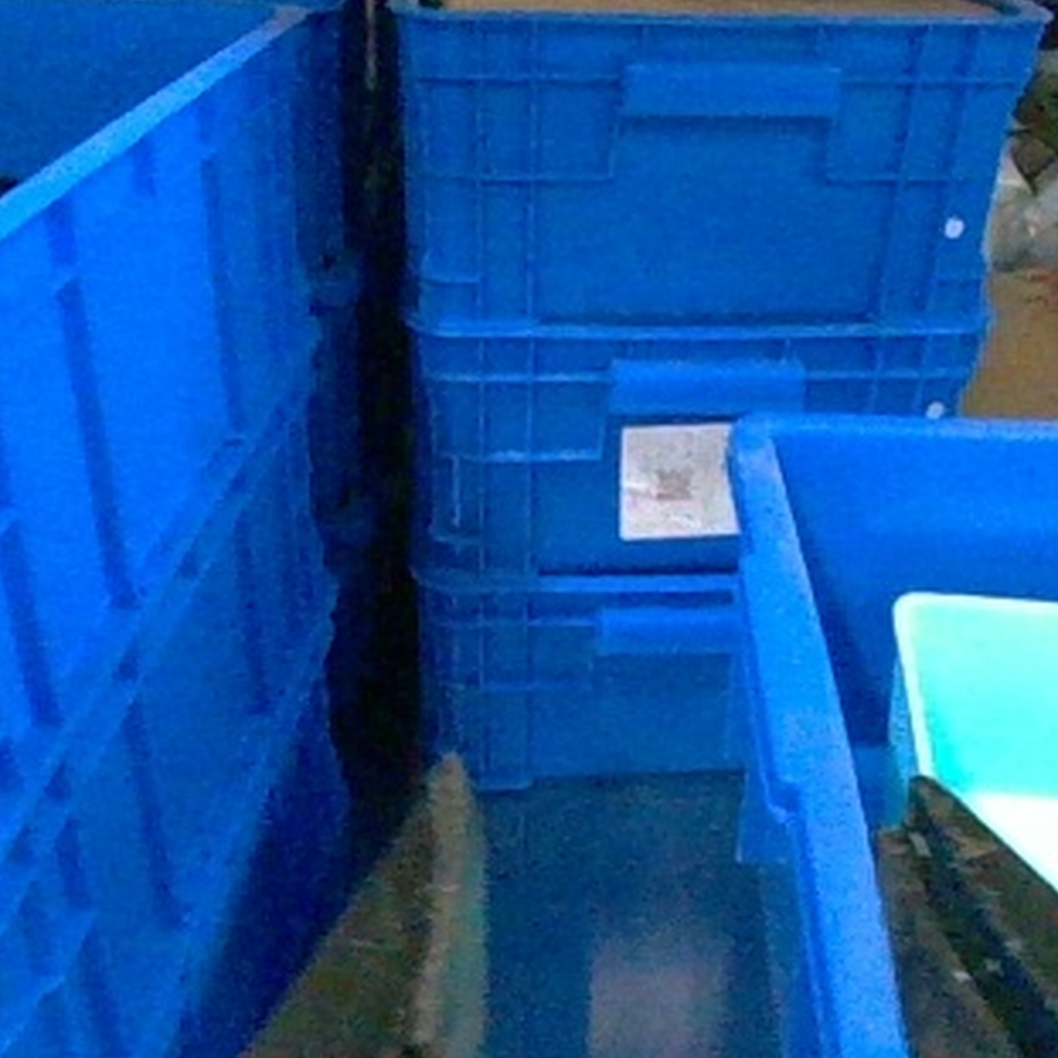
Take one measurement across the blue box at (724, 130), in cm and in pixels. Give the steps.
True size ≈ 29.7 cm
Opposite edges: (405, 119), (1003, 141)
Size in the image = √((1003 - 405)² + (141 - 119)²) = 598 px
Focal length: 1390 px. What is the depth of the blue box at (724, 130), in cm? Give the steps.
Depth = focal length × true size / size in the image = 1390 × 29.7 / 598 = 69.0 cm
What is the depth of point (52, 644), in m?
0.425
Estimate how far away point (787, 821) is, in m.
0.380
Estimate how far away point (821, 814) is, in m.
0.371
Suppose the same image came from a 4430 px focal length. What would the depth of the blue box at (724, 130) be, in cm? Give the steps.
Depth = focal length × true size / size in the image = 4430 × 29.7 / 598 = 220.0 cm
